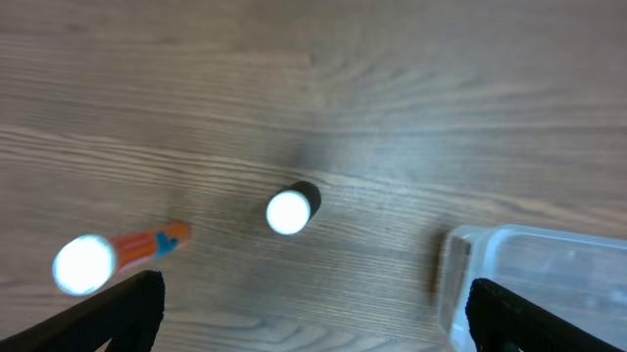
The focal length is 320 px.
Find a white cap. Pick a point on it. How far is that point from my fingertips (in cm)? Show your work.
Where the fingertips would meet: pixel (312, 289), depth ≈ 9.5 cm
White cap: pixel (83, 265), depth ≈ 19.4 cm
Ahead = object depth − fingertip depth = 19.4 − 9.5 = 9.9 cm
Right of the fingertips ≈ -14.2 cm
Down from the fingertips ≈ 2.1 cm
Total distance = √(ahead² + right² + down²) = √(9.9² + (-14.2)² + 2.1²) = 17.4 cm
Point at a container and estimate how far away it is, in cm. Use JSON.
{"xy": [560, 268], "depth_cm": 32.2}
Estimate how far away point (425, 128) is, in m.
0.331
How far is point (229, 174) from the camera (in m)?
0.334
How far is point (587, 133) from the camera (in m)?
0.327
